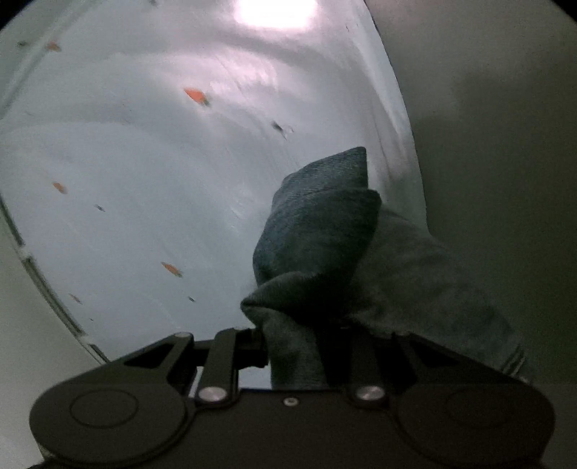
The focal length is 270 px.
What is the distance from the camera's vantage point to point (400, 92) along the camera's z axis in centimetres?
46.9

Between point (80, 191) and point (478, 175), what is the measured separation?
0.94 metres

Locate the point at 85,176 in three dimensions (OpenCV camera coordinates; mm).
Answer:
(-591, -202, 564)

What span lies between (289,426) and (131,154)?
69.2cm

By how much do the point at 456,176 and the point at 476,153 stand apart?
0.322 ft

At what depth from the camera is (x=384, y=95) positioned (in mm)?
477

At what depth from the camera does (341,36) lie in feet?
1.38

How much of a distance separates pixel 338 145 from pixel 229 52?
0.31 m

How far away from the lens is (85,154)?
530mm

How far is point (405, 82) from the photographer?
426mm

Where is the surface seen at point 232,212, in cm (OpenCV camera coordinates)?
(-14.8, -8.5, 62.3)

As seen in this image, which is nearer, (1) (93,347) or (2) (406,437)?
(2) (406,437)

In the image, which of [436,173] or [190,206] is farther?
[190,206]

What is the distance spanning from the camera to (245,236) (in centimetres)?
65.8

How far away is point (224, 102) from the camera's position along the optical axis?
486 millimetres

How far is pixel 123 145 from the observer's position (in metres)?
0.53

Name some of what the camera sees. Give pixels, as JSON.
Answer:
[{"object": "jeans", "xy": [317, 231]}, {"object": "sheet", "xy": [271, 11]}]
